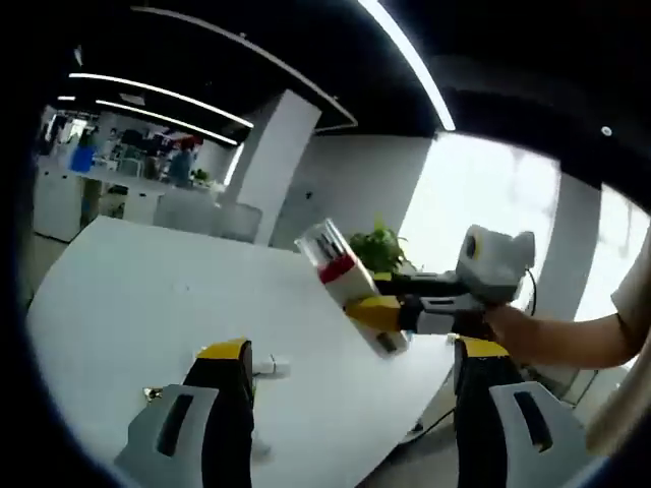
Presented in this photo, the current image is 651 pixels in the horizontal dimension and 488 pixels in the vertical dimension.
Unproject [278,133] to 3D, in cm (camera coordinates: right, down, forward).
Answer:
(-90.4, -151.4, 241.1)

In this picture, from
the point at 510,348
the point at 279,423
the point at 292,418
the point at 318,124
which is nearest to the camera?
the point at 510,348

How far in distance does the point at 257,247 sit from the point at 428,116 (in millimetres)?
2751

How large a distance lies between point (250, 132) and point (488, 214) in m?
3.216

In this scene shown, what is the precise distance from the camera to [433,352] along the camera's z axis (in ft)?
2.189

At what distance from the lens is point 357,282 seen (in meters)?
0.196

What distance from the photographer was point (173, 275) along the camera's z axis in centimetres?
48.3

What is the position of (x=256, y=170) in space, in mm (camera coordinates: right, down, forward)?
(-1157, -1016, 2444)

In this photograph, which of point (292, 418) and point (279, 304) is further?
point (279, 304)

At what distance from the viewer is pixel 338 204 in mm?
3043

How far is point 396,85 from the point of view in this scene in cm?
211.0

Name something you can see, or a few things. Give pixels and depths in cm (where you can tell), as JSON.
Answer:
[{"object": "white bottle", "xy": [349, 285], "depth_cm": 19.5}, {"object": "white table", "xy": [132, 295]}]

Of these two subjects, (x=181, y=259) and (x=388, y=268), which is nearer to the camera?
(x=181, y=259)

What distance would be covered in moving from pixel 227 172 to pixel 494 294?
5.805 metres

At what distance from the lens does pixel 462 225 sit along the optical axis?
7.011 feet

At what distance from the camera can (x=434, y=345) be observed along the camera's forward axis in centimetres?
73.6

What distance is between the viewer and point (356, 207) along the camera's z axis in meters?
2.884

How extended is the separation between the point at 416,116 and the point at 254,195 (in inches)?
97.95
